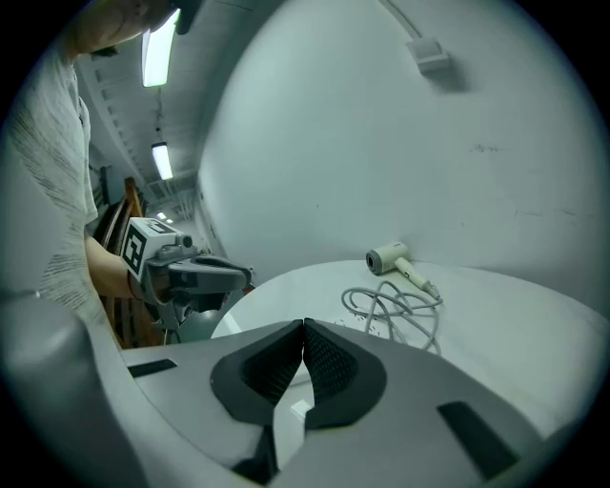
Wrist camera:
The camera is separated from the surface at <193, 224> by 361.2 centimetres.
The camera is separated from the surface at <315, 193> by 58.8 centimetres.
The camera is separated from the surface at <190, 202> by 335.8 centimetres.
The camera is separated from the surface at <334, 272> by 48.0 centimetres.
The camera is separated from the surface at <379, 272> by 38.5 centimetres.
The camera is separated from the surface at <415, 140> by 27.1 centimetres.
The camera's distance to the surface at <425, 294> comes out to 26.6 centimetres.
